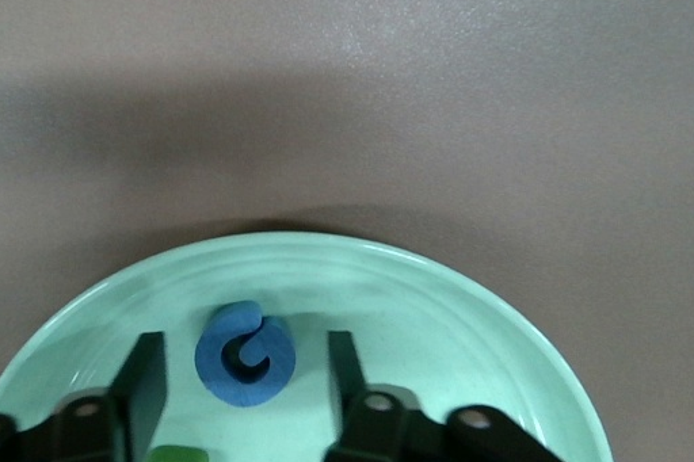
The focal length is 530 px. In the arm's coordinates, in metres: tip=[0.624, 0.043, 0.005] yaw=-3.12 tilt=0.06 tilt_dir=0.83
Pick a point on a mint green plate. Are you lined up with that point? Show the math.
Mint green plate: at (437, 336)
Spot straight below the gripper: (245, 355)
Gap right in the image ≈ 0.061 m
Gap up in the image ≈ 0.004 m
Image right, in the arm's axes = (cos(yaw), sin(yaw)) = (cos(-3.12), sin(-3.12)) = (-1.000, -0.022)
Image up, in the arm's axes = (-sin(yaw), cos(yaw)) = (0.022, -1.000)
Move = gap right × image right + gap up × image up = 0.061 × (-1.000, -0.022) + 0.004 × (0.022, -1.000) = (-0.061, -0.005) m
Target = tip + move = (0.624, 0.043) + (-0.061, -0.005) = (0.563, 0.038) m
Length of the move = √((-0.061)² + (-0.005)²) = 0.061 m
Lined up (within 0.02 m)? 0.061 ≥ 0.02, so no
